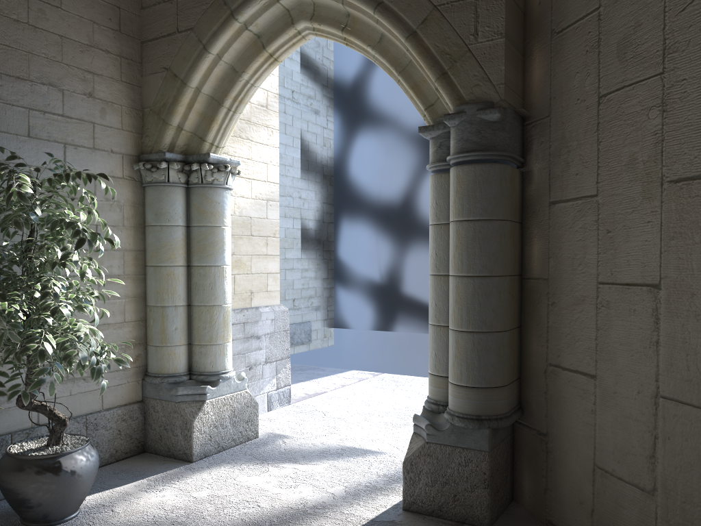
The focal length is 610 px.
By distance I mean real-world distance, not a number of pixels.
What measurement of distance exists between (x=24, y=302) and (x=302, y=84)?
11.3ft

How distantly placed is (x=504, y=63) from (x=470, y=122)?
10.4 inches

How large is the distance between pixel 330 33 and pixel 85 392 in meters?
2.28

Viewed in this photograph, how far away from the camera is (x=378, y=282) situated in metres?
4.89

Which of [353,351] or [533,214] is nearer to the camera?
[533,214]

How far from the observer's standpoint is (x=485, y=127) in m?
2.48

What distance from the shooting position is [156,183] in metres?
3.43

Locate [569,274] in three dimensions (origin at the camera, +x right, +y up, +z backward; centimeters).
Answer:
(86, 7, -240)

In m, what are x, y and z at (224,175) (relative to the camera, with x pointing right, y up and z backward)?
(-0.73, 0.67, -3.53)

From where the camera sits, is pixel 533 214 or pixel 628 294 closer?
pixel 628 294

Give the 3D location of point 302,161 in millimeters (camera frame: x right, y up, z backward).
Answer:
(-415, 1117, -5214)

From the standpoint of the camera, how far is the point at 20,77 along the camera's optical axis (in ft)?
9.49

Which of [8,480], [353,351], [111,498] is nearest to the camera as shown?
[8,480]

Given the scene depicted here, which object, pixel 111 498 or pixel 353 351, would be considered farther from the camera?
pixel 353 351

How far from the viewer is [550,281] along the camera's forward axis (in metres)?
2.52

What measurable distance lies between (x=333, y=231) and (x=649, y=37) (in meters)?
3.33

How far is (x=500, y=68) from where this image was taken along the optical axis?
8.05 ft

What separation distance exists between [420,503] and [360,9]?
7.48 ft

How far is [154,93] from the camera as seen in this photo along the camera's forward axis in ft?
11.3

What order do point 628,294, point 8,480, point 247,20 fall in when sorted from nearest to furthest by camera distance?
point 628,294 < point 8,480 < point 247,20

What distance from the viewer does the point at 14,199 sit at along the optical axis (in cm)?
232

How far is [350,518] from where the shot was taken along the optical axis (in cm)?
263

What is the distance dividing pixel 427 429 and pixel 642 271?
1119mm
